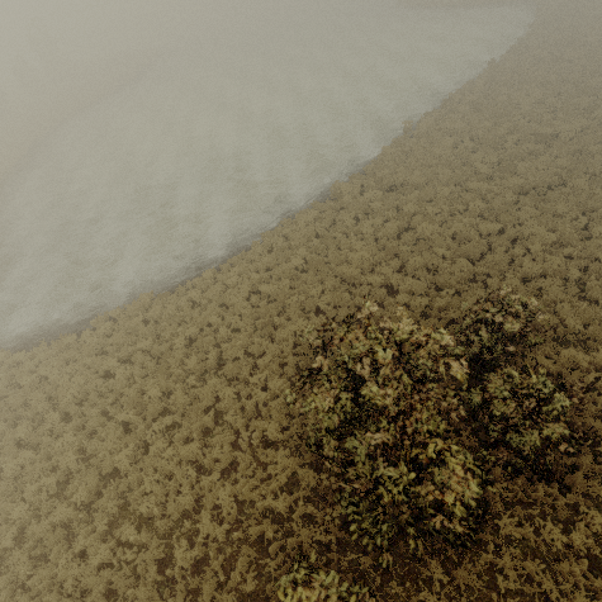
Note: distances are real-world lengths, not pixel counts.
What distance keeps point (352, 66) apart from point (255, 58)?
1454 centimetres

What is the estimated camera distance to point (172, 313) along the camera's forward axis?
16.1m

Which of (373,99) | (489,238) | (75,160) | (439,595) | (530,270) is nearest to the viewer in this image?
(439,595)

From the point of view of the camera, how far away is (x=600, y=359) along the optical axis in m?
11.8

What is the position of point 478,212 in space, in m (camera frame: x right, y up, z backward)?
(7.27, 3.74, -16.98)

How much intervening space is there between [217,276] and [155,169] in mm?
15193

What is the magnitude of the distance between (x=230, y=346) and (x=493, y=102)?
2159cm

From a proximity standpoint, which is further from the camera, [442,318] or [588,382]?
[442,318]

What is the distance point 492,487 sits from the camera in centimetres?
927

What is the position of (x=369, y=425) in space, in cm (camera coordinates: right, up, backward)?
(135, -245, -854)

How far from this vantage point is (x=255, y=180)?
2374cm

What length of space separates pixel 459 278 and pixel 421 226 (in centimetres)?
298

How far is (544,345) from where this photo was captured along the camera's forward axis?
1238cm

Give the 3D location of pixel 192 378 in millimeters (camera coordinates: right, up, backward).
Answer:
(-3684, -2532, -13678)

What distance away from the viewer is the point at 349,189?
1977cm

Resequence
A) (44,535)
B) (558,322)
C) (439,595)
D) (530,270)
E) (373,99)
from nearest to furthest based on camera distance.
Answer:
(439,595) < (44,535) < (558,322) < (530,270) < (373,99)

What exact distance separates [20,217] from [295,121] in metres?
20.4

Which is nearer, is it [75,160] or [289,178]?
[289,178]

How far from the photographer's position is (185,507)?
10786 mm

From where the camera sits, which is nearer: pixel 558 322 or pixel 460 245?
pixel 558 322

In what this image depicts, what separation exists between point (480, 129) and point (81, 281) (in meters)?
22.3

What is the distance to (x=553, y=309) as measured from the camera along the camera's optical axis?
13595mm
